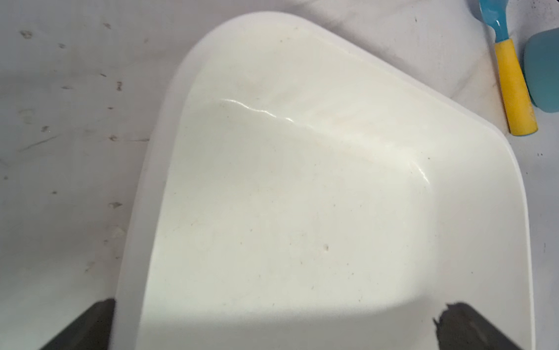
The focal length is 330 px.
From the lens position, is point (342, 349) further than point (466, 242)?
No

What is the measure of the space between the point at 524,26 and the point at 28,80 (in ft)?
1.791

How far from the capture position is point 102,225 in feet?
0.470

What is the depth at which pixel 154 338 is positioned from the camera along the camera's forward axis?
0.150 meters

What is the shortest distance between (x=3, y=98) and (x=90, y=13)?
47mm

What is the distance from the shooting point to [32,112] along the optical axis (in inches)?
5.10

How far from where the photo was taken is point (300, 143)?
0.195 metres

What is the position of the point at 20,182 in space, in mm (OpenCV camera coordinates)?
(-97, 2, 128)

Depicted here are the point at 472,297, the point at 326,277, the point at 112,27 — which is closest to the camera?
the point at 112,27

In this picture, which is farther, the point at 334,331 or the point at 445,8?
the point at 445,8

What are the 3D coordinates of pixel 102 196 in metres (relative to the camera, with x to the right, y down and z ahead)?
(-0.074, 0.007, 0.143)

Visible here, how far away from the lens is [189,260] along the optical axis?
6.25 inches

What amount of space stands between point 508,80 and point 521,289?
0.231 meters

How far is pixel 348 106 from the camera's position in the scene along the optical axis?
19.2cm

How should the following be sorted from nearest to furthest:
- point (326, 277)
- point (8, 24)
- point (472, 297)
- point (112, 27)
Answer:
point (8, 24)
point (112, 27)
point (326, 277)
point (472, 297)

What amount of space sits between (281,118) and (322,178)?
43mm

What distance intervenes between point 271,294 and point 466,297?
0.146m

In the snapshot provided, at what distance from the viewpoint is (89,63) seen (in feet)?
0.459

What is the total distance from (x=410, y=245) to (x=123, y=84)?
0.682 ft

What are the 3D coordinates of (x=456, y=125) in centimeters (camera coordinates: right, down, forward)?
(11.5, -3.0, 21.2)

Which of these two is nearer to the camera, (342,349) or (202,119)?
(202,119)

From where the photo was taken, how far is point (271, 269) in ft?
0.596

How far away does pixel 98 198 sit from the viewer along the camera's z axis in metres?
0.142
